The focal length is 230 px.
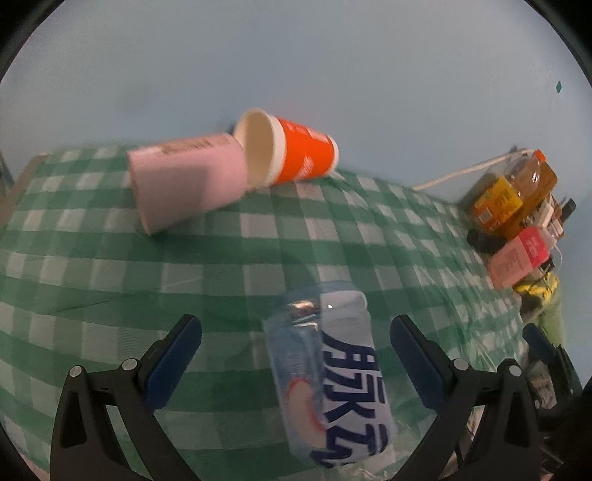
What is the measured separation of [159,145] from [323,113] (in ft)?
0.688

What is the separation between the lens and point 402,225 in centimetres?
31.3

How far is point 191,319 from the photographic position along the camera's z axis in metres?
0.096

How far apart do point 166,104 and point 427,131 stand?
38.4cm

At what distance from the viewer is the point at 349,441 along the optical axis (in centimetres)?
8.4

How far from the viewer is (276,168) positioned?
20.8 cm

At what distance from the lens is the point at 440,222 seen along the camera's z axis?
0.366 metres

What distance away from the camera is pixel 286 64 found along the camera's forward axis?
0.649 feet

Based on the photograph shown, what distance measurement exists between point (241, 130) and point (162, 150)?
4.71 inches

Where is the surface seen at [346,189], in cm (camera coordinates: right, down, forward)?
(7.4, -8.5, 31.1)

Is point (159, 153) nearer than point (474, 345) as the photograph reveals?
Yes

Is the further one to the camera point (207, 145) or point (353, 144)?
point (353, 144)

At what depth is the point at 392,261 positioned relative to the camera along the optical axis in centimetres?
26.2

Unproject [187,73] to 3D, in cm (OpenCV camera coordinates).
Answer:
(-12.4, -20.2, 18.2)

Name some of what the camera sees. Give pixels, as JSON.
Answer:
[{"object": "cloth", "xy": [93, 266]}]

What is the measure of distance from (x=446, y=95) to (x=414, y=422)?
1.401ft

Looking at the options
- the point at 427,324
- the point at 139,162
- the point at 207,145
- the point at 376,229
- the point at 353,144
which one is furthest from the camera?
the point at 353,144

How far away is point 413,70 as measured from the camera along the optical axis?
0.201 meters
